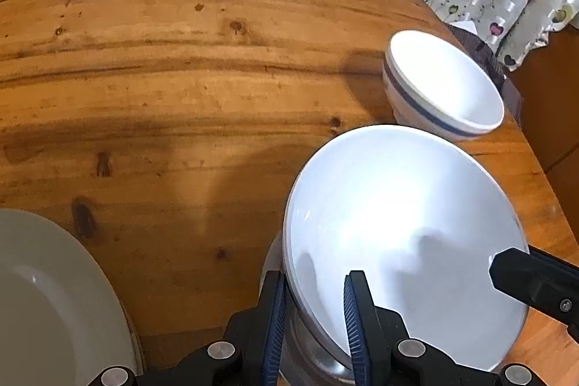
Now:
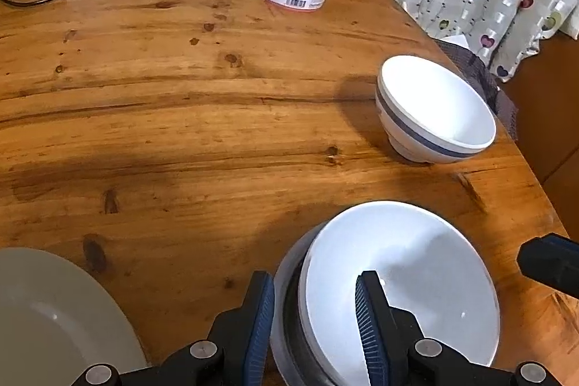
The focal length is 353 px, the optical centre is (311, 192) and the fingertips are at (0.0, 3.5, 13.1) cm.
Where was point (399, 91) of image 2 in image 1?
[407, 66]
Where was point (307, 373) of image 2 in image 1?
[300, 352]
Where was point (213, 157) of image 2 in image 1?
[210, 123]
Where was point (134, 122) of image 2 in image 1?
[132, 85]
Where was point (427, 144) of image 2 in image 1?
[434, 120]
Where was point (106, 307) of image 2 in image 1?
[93, 275]
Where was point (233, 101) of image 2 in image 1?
[235, 68]
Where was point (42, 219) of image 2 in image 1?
[32, 181]
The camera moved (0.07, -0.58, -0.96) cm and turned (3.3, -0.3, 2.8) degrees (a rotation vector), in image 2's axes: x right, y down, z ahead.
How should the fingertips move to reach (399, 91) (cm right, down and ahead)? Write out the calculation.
Same point in image 1: (407, 66)
Lens distortion: small
Corrected for the turn = (407, 66) rotated by (-3.3, 0.3, -2.8) degrees = (401, 84)
Disparity in y = 84 − 91 = -7 px, too small to triangulate
Depth by eye ≈ 29.5 cm
Right of the camera ≈ 7.8 cm
Down from the camera ≈ -8.9 cm
From the fingertips = (right, down, depth) − fingertips = (7.8, -8.9, 29.5) − (0.0, 3.5, 13.1) = (7.8, -12.4, 16.4) cm
Would closing now pinch that exact spot? no
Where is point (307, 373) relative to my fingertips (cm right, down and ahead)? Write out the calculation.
Same point in image 1: (300, 352)
Lens distortion: too large to triangulate
Depth by eye ≈ 14.1 cm
Right of the camera ≈ -0.2 cm
Down from the camera ≈ 8.0 cm
From the fingertips = (right, down, depth) − fingertips = (-0.2, 8.0, 14.1) − (0.0, 3.5, 13.1) = (-0.2, 4.5, 1.0) cm
Would closing now pinch that exact spot? no
